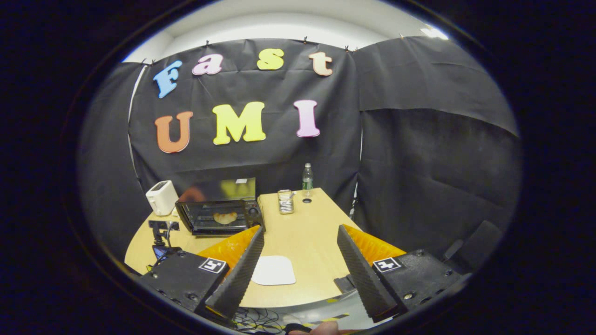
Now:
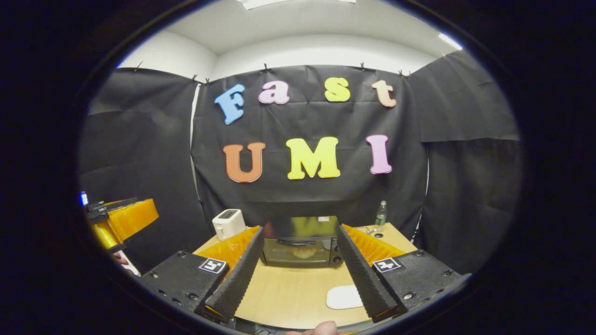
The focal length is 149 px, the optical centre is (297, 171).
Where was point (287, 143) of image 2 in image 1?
[214, 109]
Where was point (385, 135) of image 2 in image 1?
[314, 100]
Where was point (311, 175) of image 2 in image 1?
[236, 139]
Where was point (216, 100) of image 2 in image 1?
[154, 77]
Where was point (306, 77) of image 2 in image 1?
[243, 49]
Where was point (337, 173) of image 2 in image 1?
[262, 136]
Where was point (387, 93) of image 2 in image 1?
[323, 63]
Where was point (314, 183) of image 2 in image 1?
[240, 147]
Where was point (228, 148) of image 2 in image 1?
[159, 120]
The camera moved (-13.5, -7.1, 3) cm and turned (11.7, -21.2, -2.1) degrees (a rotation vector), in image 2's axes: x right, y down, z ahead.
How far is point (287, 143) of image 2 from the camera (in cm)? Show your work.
Same point in image 1: (214, 109)
Lens distortion: too large to triangulate
Estimated depth ≈ 100.6 cm
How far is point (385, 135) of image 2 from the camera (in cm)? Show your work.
Same point in image 1: (314, 100)
Lens distortion: too large to triangulate
Estimated depth ≈ 92.6 cm
